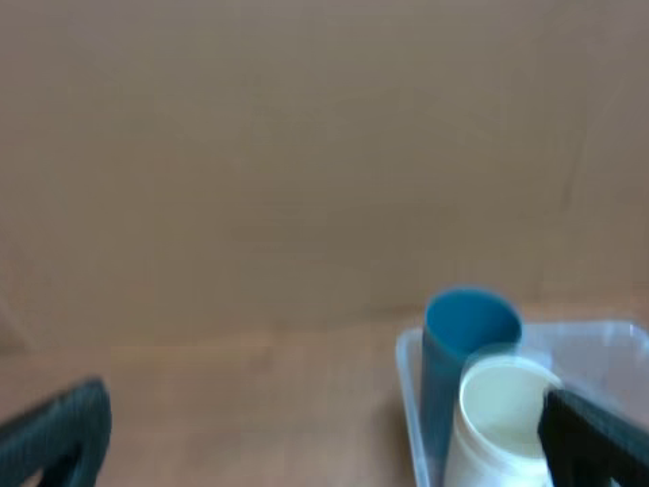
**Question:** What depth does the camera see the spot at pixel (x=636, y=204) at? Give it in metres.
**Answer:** Its depth is about 0.624 metres.

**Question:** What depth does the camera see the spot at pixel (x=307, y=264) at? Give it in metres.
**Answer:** Its depth is about 0.648 metres.

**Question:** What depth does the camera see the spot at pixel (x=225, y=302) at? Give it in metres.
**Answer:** Its depth is about 0.680 metres.

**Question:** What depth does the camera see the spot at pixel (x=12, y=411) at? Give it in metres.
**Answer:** Its depth is about 0.595 metres.

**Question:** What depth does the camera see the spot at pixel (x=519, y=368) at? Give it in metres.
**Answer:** Its depth is about 0.361 metres.

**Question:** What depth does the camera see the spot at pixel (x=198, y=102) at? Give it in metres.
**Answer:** Its depth is about 0.492 metres.

